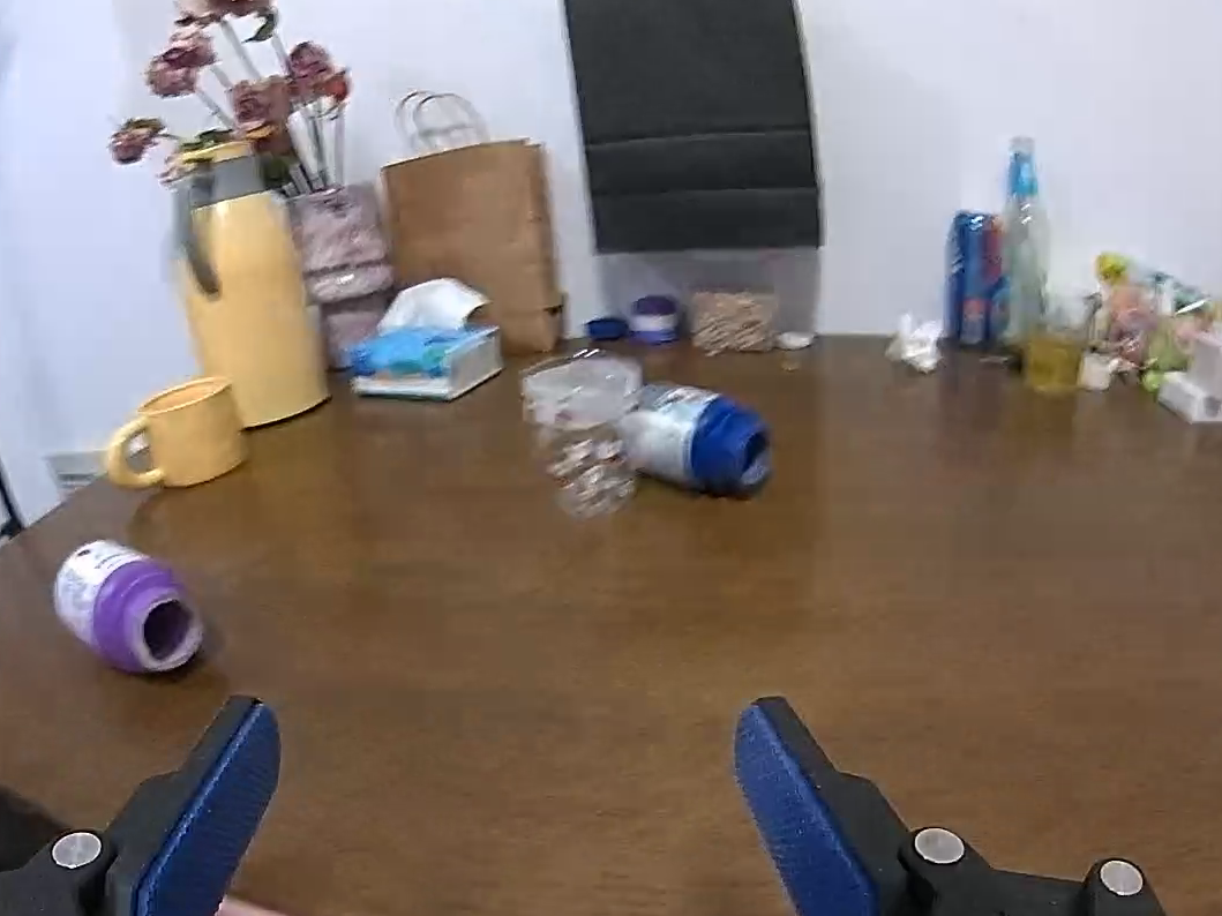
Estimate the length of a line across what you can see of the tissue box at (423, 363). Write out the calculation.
Actual size ~ 16.2 cm
Edges: (351, 365), (501, 362)
Size in pixels = sqrt((501 - 351)**2 + (365 - 362)**2) = 150 px
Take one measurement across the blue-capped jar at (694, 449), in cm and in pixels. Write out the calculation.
Actual size ~ 6.3 cm
Edges: (684, 485), (711, 391)
Size in pixels = sqrt((711 - 684)**2 + (485 - 391)**2) = 98 px
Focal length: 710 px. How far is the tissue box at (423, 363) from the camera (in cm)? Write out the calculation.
Distance from the camera = focal length * actual size / size in pixels = 710 * 16.2 / 150 = 76.7 cm
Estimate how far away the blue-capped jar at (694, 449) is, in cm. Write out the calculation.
Distance from the camera = focal length * actual size / size in pixels = 710 * 6.3 / 98 = 45.6 cm
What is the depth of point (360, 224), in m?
0.82
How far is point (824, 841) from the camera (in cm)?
7.8
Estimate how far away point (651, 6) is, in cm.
58.4
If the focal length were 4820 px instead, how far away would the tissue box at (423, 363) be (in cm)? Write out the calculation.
Distance from the camera = focal length * actual size / size in pixels = 4820 * 16.2 / 150 = 520.6 cm
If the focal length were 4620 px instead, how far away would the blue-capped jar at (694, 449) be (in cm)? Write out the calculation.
Distance from the camera = focal length * actual size / size in pixels = 4620 * 6.3 / 98 = 297.0 cm
